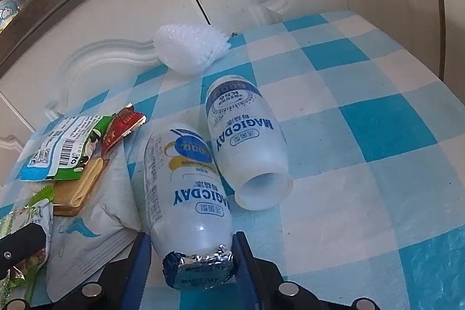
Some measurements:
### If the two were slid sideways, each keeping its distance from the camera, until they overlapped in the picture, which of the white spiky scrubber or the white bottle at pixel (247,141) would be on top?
the white bottle

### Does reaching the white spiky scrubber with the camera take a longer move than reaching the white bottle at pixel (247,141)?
yes

